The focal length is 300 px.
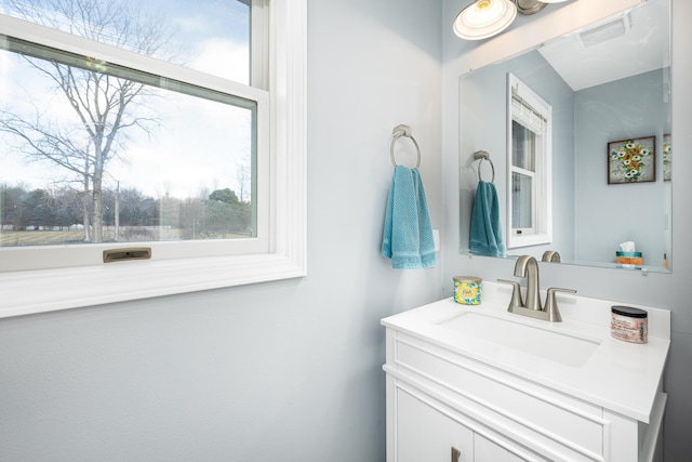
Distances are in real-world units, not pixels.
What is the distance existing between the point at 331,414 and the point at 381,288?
1.64ft

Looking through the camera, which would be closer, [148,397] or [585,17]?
[148,397]

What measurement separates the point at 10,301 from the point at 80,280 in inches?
4.3

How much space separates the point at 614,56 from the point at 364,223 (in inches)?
40.3

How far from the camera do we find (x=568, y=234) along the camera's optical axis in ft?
3.70

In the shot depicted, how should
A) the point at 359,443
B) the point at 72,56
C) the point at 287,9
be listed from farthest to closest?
the point at 359,443
the point at 287,9
the point at 72,56

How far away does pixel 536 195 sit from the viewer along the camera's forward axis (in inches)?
47.8

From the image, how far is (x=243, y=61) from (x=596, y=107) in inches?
48.1

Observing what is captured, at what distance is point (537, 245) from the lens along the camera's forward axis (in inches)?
47.6

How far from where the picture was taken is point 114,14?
0.79 meters

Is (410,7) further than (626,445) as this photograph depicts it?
Yes

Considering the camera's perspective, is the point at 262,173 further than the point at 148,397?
Yes

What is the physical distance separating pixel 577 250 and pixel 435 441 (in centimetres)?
83

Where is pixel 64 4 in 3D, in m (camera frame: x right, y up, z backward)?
(-0.68, 0.54, -0.73)

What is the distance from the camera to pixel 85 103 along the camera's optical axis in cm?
74

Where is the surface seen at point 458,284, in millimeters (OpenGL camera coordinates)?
(494, -232, -1328)

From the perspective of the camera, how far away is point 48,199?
71cm

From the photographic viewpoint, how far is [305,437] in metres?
1.04

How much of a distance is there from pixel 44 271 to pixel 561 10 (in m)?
1.80

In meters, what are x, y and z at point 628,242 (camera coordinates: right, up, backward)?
(0.94, -0.04, -1.01)

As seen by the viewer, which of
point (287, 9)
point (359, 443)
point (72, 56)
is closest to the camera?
point (72, 56)

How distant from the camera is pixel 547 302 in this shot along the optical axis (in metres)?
1.11

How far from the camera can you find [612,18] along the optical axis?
1029mm
